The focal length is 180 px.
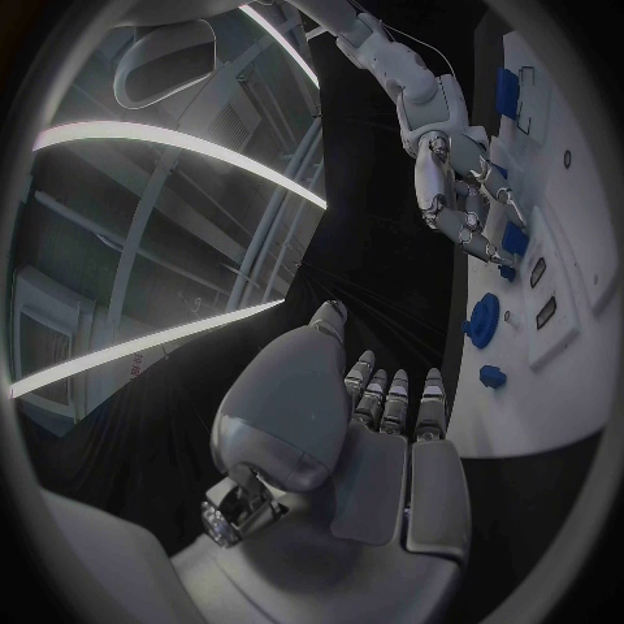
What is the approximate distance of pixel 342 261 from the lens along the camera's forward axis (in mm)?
1373

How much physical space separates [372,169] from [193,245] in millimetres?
2007

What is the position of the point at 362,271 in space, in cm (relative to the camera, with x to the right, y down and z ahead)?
(34.2, -24.7, 126.1)

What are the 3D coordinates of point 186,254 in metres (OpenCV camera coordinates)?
(-1.520, -0.562, 1.750)

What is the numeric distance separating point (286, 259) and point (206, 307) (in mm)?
1331

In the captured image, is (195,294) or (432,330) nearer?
(432,330)

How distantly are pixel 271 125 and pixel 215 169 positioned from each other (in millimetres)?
1057

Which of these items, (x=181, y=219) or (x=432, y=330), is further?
(x=181, y=219)

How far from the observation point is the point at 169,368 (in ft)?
2.26

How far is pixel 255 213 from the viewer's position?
237.8 centimetres

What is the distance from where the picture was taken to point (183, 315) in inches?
77.46

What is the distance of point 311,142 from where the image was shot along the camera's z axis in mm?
2525

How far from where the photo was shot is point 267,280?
2661 millimetres

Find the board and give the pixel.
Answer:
(572, 260)

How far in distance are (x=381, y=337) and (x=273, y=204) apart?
7.447 ft

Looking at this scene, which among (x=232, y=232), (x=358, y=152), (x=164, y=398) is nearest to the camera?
(x=164, y=398)

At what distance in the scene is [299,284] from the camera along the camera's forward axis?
1489 millimetres

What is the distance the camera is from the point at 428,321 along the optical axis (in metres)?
0.94
